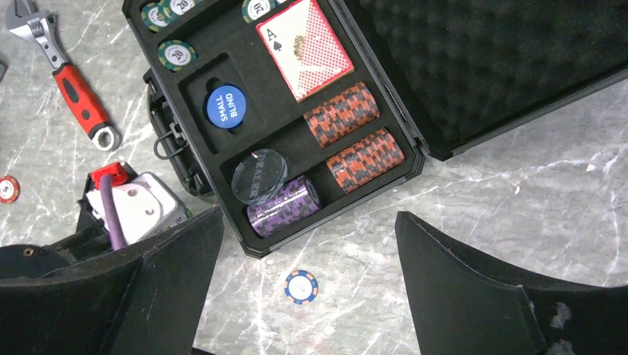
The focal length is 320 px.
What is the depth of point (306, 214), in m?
0.320
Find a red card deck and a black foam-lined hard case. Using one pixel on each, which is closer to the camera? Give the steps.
Red card deck: pixel (306, 46), depth ~ 32.0 cm
Black foam-lined hard case: pixel (481, 59), depth ~ 25.1 cm
Compare the depths: 25.1 < 32.0
Closer: black foam-lined hard case
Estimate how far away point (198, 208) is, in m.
0.406
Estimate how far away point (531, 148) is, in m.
0.341
